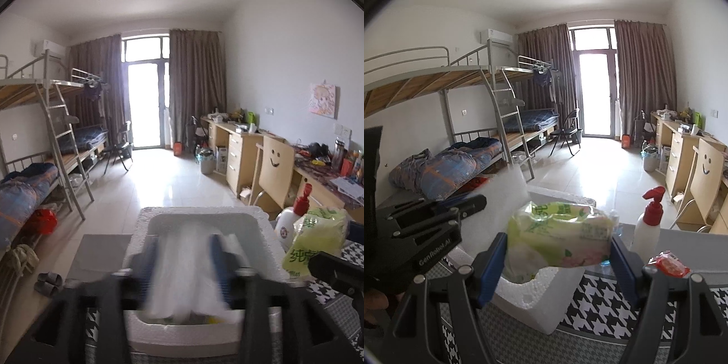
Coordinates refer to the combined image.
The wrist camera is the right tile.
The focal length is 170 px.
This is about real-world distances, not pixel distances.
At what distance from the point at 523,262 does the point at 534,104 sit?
4.019 metres

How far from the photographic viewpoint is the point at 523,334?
198mm

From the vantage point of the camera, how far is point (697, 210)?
960mm

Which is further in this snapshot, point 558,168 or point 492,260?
point 558,168

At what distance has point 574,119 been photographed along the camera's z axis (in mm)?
3019

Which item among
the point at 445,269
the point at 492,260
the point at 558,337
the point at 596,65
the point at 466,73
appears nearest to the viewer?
the point at 492,260

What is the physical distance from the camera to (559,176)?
226.2cm

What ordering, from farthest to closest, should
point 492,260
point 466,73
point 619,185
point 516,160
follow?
point 516,160, point 619,185, point 466,73, point 492,260

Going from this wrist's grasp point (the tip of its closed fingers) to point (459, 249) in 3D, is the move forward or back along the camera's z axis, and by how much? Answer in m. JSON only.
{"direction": "forward", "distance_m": 0.055}

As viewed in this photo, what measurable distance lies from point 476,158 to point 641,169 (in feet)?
7.047

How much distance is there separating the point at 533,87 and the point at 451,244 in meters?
4.039

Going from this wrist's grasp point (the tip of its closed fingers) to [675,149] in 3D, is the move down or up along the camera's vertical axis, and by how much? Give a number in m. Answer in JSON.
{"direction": "up", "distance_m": 0.402}

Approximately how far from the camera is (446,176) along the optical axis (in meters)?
1.143

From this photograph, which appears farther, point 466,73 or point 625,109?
point 625,109

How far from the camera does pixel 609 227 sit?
100 mm

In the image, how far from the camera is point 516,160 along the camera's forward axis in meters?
2.349

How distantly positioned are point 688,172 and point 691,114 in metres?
1.261

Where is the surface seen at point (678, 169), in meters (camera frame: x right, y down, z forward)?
(1.288, -0.144, 1.301)

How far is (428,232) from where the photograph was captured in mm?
106

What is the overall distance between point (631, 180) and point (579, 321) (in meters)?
2.073

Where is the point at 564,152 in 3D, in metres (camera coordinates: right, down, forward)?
(0.337, -0.545, 3.059)

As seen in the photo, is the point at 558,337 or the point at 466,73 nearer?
the point at 558,337

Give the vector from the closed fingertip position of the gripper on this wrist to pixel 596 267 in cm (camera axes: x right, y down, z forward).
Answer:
(9.0, 12.9, 17.8)

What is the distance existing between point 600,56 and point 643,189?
2.906 m

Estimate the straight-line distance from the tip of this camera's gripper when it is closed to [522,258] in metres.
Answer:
0.035

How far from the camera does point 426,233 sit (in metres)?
0.105

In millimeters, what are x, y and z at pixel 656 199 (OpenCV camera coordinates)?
(140, 21, 186)
